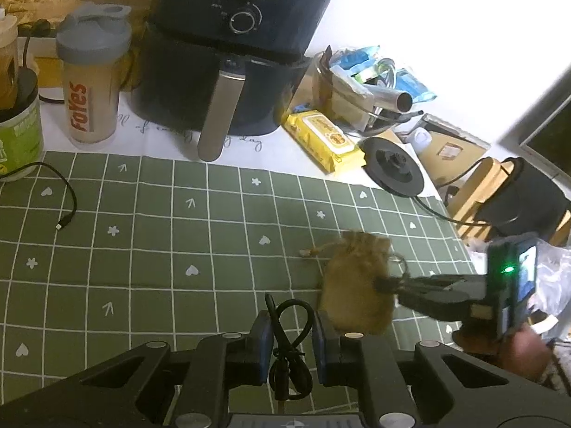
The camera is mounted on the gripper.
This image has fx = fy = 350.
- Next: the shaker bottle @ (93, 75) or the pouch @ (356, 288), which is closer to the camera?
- Closer: the shaker bottle
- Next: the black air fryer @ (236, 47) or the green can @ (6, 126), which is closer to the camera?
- Closer: the green can
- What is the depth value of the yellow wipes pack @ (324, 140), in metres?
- I'd estimate 0.56 m.
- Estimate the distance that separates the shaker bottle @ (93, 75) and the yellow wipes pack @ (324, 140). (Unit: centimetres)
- Roughly 37 cm in a straight line.
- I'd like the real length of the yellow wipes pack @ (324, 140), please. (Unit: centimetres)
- Probably 14 cm.
